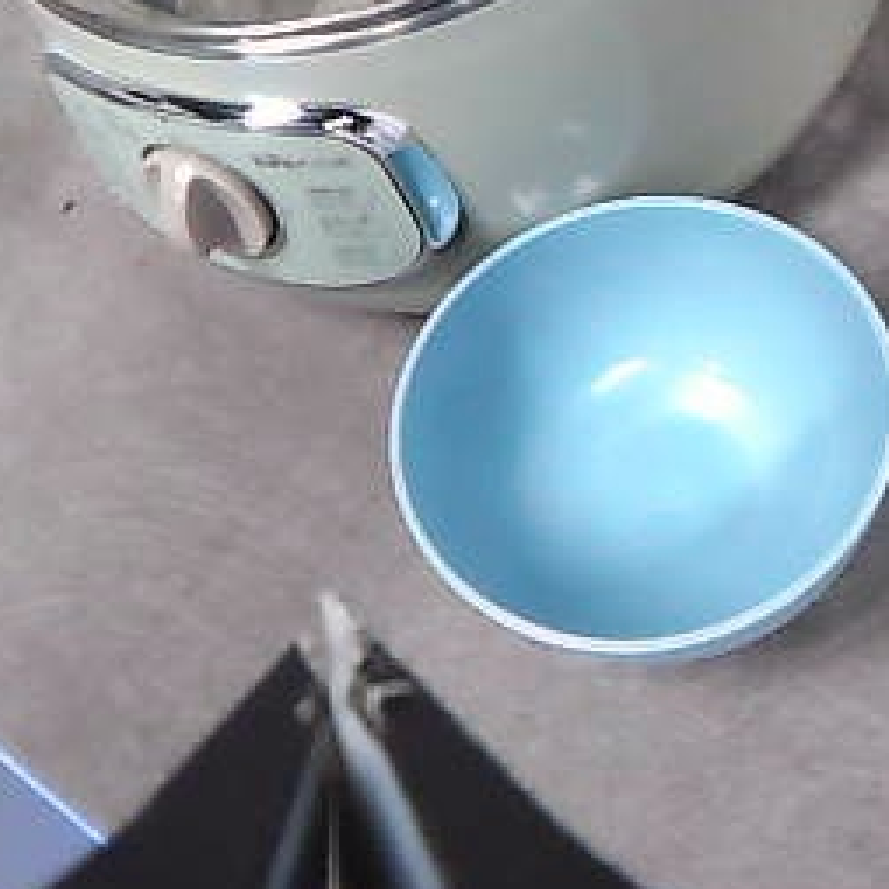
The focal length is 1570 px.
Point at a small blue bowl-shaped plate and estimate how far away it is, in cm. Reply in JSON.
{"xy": [649, 411], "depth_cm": 42.2}
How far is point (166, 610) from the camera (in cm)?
45.3
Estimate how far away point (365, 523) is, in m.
0.445
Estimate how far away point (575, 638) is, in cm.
35.9
